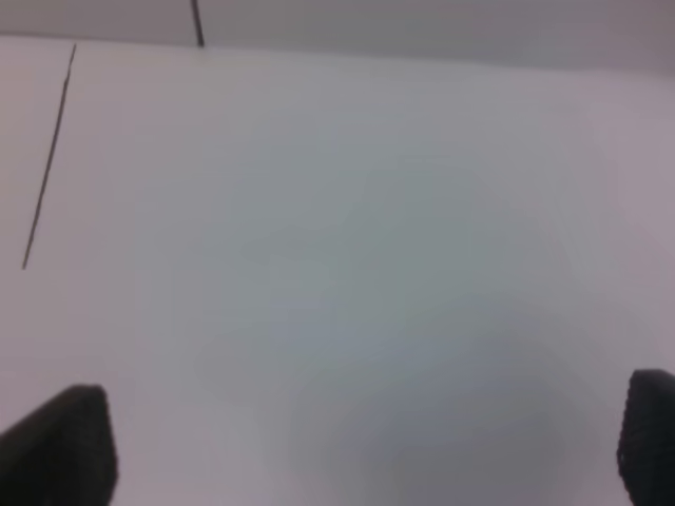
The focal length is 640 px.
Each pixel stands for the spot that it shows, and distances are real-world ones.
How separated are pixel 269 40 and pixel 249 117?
2.61 inches

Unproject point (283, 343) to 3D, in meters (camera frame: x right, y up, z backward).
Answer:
(-0.035, -0.055, -0.393)

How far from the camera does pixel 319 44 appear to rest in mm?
484

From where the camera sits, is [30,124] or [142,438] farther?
[30,124]

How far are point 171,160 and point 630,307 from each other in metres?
0.321

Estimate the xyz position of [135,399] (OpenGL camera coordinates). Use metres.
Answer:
(-0.117, -0.083, -0.370)

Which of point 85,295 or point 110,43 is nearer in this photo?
point 85,295

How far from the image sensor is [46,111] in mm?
437

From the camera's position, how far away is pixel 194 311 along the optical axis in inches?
15.57

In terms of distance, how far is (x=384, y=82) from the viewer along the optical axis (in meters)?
0.483

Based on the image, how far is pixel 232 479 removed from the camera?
0.359 meters

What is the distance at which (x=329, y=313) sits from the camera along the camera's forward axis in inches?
15.92

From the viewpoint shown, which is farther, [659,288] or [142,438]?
[659,288]

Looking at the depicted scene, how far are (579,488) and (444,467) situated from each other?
0.080 m

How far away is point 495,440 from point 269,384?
0.138 m

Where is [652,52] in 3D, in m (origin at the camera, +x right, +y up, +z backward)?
(0.241, 0.156, -0.500)

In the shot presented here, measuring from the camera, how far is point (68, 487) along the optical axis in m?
0.102

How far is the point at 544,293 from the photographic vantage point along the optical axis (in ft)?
1.399

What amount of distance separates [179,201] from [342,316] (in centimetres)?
13.1

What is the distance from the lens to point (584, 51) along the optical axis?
0.498m
